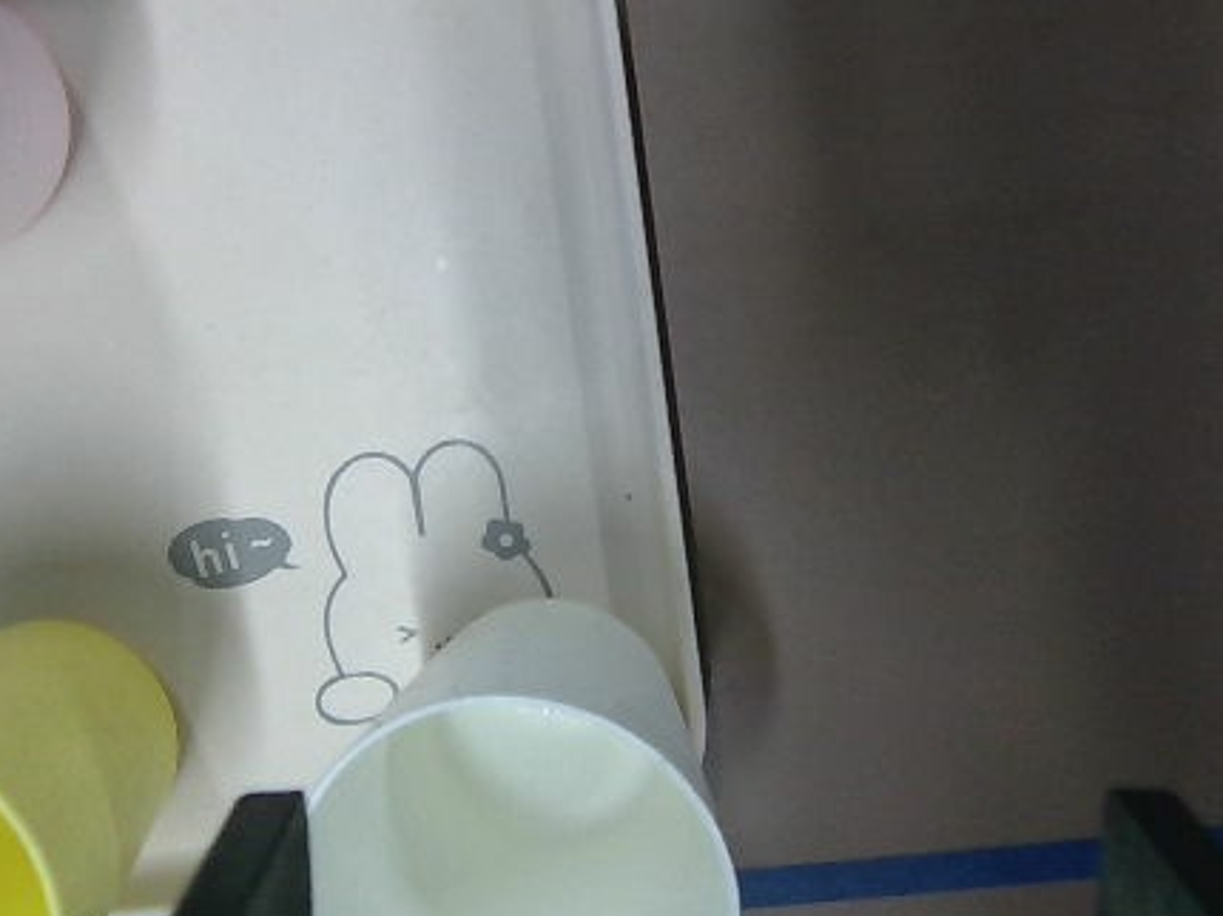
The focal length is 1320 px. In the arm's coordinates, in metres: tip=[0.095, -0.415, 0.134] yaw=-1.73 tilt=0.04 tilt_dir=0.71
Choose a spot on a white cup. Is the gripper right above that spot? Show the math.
White cup: at (524, 866)
Spot straight below the gripper: (695, 554)
Gap right in the picture ≈ -0.040 m
Gap up in the picture ≈ -0.069 m
Picture right, in the arm's axes = (cos(yaw), sin(yaw)) = (cos(-1.73), sin(-1.73)) = (-0.159, -0.987)
Picture up, in the arm's axes = (-sin(yaw), cos(yaw)) = (0.987, -0.159)
Move = gap right × picture right + gap up × picture up = -0.040 × (-0.159, -0.987) + (-0.069) × (0.987, -0.159) = (-0.062, 0.050) m
Target = tip + move = (0.095, -0.415) + (-0.062, 0.050) = (0.033, -0.365) m
Distance to move = √((-0.062)² + 0.050²) = 0.080 m
Lined up (within 0.02 m)? 0.080 ≥ 0.02, so no
